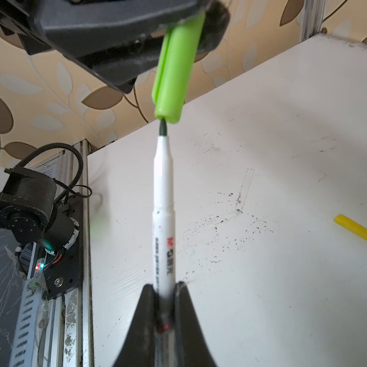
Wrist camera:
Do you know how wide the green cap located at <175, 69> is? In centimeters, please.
Roughly 1.5 cm.
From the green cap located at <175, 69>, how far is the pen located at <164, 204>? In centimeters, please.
About 5.0 cm, straight-line.
